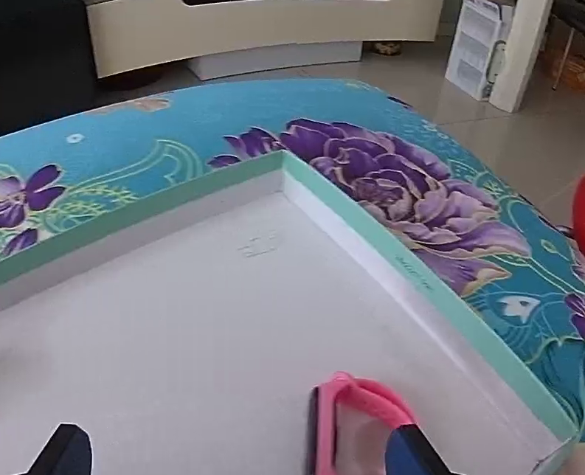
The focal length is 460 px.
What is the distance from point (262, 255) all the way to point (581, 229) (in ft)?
0.918

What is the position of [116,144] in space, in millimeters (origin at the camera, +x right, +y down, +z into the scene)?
(-132, -75, 325)

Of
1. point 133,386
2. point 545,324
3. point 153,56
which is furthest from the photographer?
point 153,56

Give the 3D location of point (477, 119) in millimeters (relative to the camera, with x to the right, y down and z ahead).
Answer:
(657, -434, 1477)

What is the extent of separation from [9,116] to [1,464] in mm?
1184

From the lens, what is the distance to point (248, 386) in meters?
0.196

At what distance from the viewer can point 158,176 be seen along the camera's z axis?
301 mm

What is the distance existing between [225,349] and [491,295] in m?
0.157

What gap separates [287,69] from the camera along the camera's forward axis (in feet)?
5.025

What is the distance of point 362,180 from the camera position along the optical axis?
31.5 centimetres

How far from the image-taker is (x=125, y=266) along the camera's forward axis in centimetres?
24.2

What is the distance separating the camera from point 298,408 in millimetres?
190

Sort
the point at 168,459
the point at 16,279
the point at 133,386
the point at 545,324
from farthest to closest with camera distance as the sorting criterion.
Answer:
1. the point at 545,324
2. the point at 16,279
3. the point at 133,386
4. the point at 168,459

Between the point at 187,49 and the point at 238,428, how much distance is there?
128.3cm

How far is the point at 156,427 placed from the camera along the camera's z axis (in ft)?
0.577

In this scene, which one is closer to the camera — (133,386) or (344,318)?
(133,386)

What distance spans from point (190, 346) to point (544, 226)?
269 millimetres

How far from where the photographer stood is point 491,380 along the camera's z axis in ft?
0.647

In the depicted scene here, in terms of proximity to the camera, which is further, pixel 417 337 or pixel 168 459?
pixel 417 337

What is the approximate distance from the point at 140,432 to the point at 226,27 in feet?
4.313

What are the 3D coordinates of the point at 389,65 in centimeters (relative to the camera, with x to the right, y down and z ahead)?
(39.7, -69.8, 170.5)

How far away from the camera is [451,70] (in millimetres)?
1647

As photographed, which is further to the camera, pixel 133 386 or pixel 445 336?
pixel 445 336
